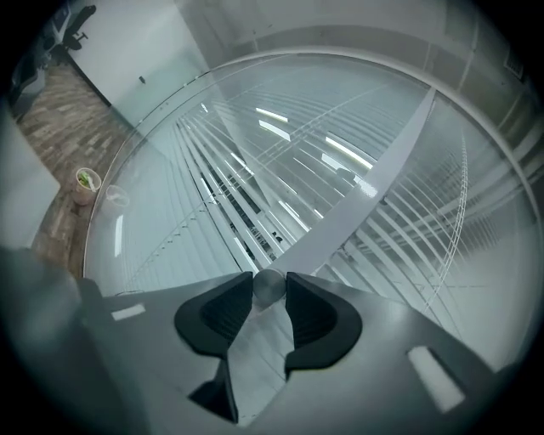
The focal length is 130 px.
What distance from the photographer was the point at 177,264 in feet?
0.59

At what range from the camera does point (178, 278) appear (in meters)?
0.17

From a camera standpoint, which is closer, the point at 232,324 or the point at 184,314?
the point at 184,314

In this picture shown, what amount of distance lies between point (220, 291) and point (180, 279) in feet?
0.54

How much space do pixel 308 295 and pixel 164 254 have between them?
0.26m

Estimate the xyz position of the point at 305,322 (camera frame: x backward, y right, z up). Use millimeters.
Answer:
(-74, 24, -77)

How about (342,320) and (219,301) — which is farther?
(219,301)

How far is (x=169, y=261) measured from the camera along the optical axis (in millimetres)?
188

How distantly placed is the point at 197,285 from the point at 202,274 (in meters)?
0.11

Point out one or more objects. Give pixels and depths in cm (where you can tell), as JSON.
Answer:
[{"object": "slats", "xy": [247, 186]}, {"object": "small round silver knob", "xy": [269, 288], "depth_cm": 10.7}]

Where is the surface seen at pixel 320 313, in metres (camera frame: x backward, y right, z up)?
(-0.061, 0.028, -0.058)

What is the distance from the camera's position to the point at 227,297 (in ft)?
0.23

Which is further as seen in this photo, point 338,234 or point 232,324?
point 338,234

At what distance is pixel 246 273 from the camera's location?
100 millimetres

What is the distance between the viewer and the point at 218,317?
6.1cm

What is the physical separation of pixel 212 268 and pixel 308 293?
14.2cm

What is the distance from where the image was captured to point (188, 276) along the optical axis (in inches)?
6.60

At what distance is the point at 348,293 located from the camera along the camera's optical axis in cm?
6.5
